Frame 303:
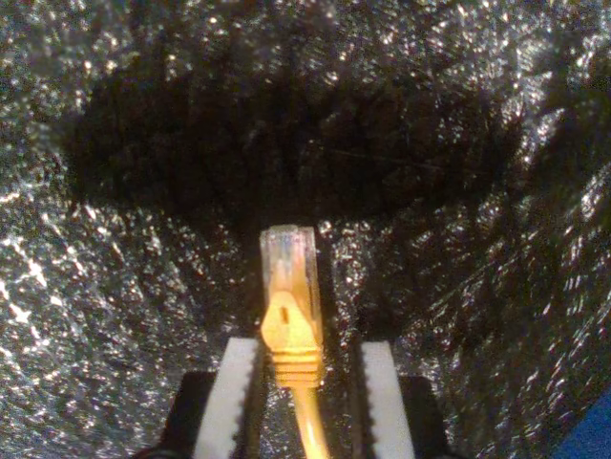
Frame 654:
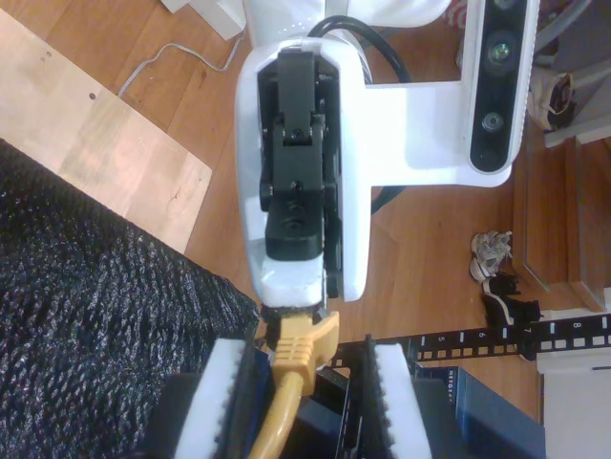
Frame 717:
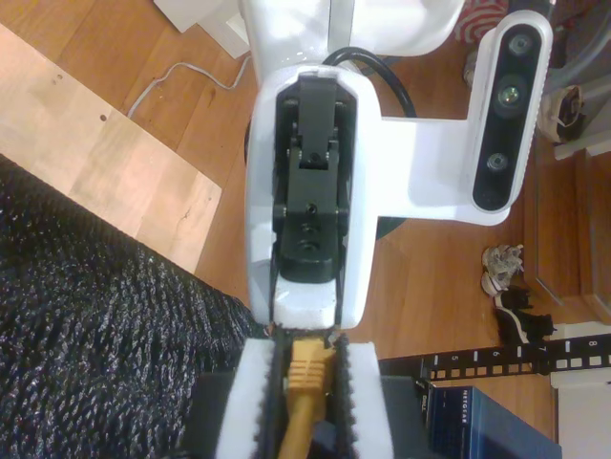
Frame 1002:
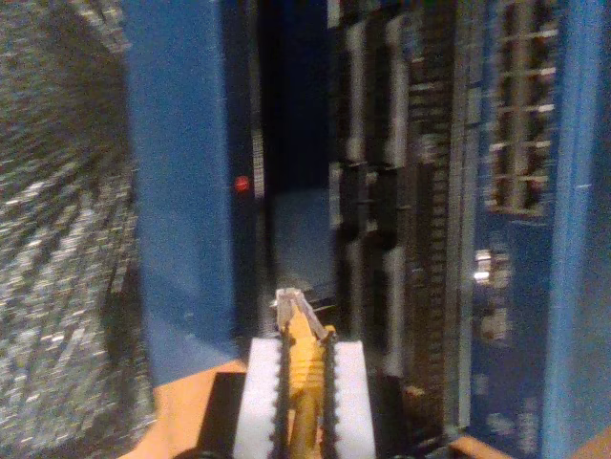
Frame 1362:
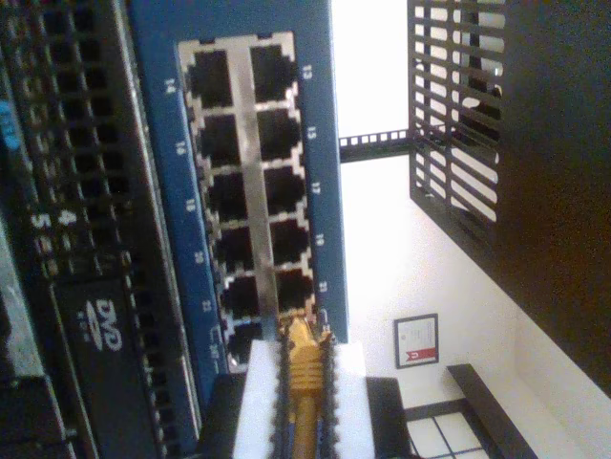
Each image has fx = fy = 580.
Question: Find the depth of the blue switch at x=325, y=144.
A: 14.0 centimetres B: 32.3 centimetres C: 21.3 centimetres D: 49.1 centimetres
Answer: A

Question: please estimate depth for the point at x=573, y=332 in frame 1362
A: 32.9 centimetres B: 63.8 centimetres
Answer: A

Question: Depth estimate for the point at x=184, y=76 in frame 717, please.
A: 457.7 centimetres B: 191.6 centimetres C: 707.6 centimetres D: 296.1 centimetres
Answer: B

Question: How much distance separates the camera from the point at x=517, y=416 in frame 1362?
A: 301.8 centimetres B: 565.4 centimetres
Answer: A

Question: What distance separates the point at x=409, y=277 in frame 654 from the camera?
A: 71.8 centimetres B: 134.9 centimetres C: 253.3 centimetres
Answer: C

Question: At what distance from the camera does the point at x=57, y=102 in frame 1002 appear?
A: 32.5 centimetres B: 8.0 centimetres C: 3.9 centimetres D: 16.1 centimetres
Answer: A

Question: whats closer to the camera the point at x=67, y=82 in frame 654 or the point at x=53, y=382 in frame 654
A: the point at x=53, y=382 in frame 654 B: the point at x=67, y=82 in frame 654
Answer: A

